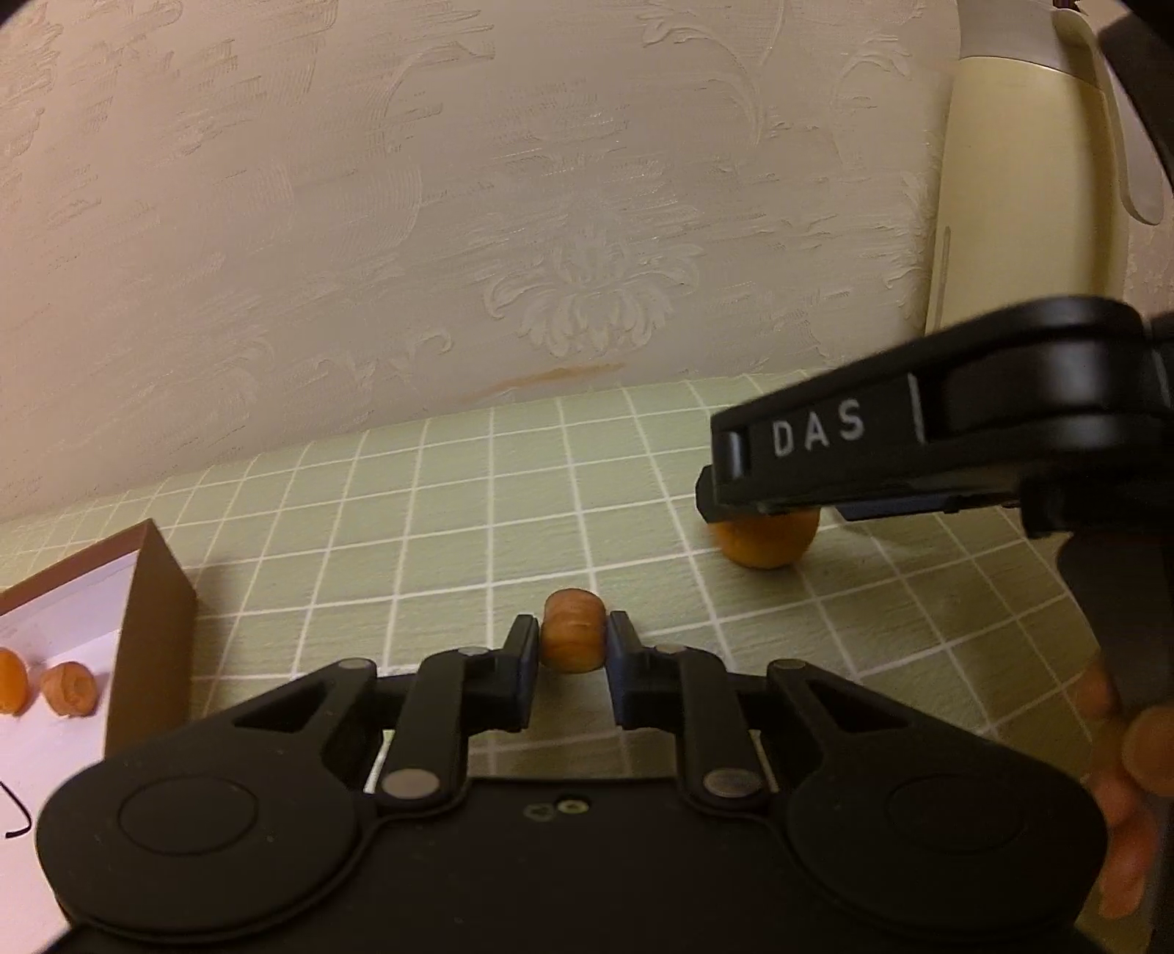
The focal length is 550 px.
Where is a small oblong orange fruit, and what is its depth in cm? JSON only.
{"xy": [572, 637], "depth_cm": 13.7}
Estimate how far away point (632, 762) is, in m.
0.14
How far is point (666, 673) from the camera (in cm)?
10.2
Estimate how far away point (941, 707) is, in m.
0.13
